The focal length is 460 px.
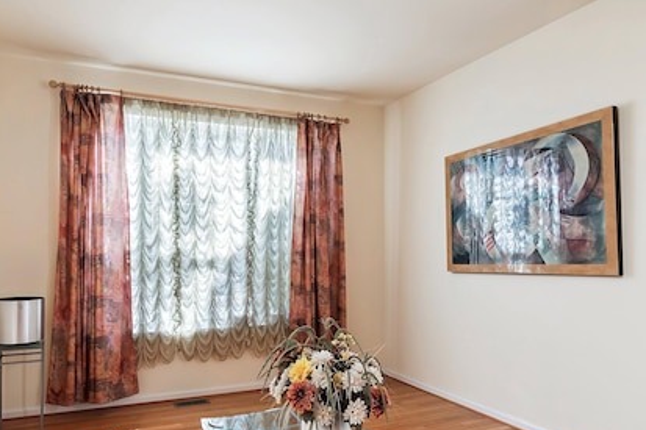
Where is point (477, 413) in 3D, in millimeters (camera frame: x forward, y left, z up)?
(3682, -1246, -1620)

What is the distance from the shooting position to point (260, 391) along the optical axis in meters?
4.13

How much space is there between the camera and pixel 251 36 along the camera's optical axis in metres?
3.42

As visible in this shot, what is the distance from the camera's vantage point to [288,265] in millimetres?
4377

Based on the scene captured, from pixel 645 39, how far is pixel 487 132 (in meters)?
1.17

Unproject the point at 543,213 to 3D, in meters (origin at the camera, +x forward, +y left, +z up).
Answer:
(3.30, -1.51, -0.01)

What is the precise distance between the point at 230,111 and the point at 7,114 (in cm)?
180

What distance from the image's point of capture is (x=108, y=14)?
10.0ft

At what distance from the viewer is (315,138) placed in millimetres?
4559

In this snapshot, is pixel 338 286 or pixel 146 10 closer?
pixel 146 10

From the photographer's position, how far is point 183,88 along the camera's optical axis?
13.6 ft

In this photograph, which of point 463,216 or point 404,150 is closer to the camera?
point 463,216

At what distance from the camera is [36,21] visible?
309 centimetres

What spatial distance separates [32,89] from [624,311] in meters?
4.46

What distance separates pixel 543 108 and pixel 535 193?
0.59m

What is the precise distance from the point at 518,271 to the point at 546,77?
137 centimetres

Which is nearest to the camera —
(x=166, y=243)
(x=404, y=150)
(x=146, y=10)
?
(x=146, y=10)

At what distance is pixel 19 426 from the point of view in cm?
312

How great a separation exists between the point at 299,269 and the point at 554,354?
2187 millimetres

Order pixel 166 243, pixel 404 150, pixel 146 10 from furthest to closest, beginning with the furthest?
pixel 404 150, pixel 166 243, pixel 146 10

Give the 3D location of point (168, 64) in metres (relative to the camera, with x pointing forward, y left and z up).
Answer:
(3.84, 1.30, 1.24)

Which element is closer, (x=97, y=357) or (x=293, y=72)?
(x=97, y=357)

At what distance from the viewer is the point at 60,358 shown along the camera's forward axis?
337 cm
